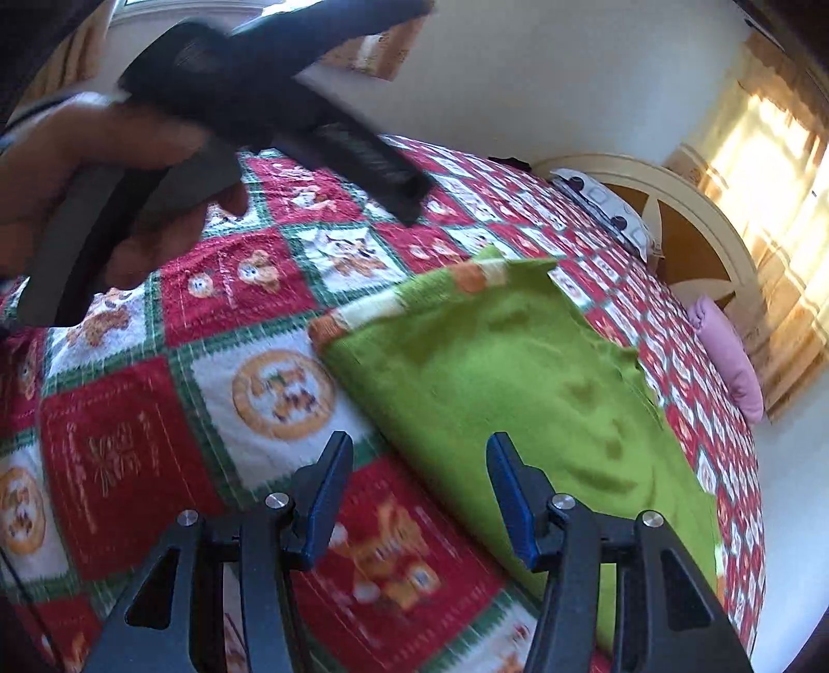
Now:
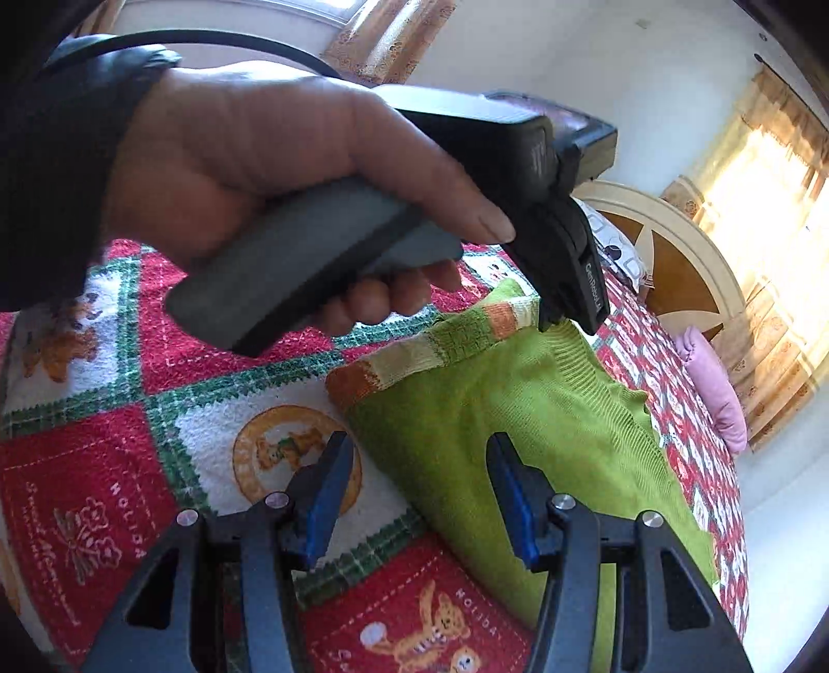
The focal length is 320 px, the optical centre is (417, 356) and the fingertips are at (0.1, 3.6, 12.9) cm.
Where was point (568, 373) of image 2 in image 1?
[545, 328]
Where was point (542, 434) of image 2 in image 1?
[515, 381]
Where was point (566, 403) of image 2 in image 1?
[542, 354]
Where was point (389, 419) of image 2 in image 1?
[359, 359]
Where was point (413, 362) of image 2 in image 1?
[380, 312]
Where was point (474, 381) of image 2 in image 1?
[439, 331]
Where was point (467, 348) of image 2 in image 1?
[430, 301]
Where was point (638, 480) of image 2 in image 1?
[625, 430]
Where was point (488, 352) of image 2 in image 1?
[454, 305]
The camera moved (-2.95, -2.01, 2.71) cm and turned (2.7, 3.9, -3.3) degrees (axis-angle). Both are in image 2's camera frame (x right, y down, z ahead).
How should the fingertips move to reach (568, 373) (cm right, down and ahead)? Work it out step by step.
Same point in image 1: (545, 328)
Lens distortion: too large to triangulate
Depth ≈ 24.7 cm
Right of the camera ≈ 12.6 cm
Down from the camera ≈ 1.4 cm
From the fingertips = (right, down, depth) - fingertips = (12.6, 1.4, 24.7) - (0.1, 3.6, 12.9) = (12.5, -2.2, 11.8) cm
Is that point where the fingertips would close? no
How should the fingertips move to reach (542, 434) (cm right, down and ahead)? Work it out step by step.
Same point in image 1: (515, 381)
Lens distortion: too large to triangulate
Depth ≈ 16.8 cm
Right of the camera ≈ 7.1 cm
Down from the camera ≈ 4.4 cm
From the fingertips = (right, down, depth) - fingertips = (7.1, 4.4, 16.8) - (0.1, 3.6, 12.9) = (7.0, 0.8, 3.9) cm
Is that point where the fingertips would close? no
